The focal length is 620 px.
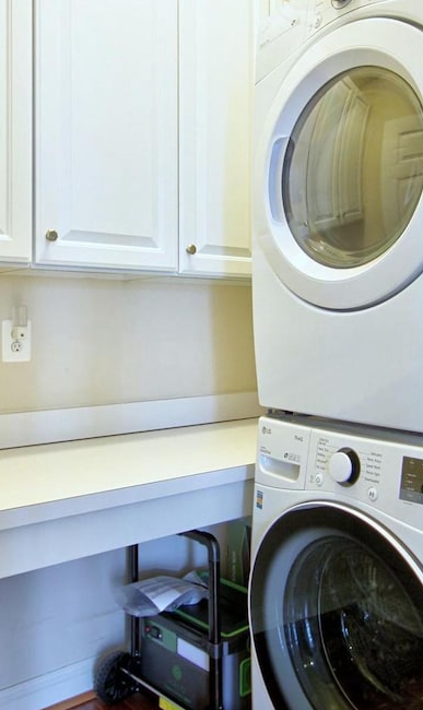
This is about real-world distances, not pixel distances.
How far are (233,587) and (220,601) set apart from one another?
19 centimetres

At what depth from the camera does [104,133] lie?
159 centimetres

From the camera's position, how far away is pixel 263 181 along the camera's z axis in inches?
53.2

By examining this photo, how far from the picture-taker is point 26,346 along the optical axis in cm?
177

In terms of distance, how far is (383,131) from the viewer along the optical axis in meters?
1.15

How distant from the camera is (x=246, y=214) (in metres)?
1.86

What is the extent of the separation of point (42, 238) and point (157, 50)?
610mm

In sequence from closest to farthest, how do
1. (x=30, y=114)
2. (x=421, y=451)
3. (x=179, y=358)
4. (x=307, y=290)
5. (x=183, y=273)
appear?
(x=421, y=451), (x=307, y=290), (x=30, y=114), (x=183, y=273), (x=179, y=358)

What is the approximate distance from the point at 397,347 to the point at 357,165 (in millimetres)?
369

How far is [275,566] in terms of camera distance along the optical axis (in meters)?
1.29

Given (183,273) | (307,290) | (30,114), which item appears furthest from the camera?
(183,273)

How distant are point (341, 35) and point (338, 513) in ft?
2.91

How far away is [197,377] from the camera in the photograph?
213 cm

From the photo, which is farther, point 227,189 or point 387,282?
point 227,189

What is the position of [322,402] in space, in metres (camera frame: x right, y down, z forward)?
(0.22, 0.10, 1.23)

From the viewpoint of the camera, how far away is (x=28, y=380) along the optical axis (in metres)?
1.78

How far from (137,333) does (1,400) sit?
0.47 meters

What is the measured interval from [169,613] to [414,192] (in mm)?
1365

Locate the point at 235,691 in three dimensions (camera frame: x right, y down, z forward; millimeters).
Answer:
(66, 935, 1649)

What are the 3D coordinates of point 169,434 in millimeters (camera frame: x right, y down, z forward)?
(-129, 251, 1935)

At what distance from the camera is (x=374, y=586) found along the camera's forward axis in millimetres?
1129

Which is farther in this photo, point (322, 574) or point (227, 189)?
point (227, 189)

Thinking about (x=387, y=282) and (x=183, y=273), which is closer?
(x=387, y=282)
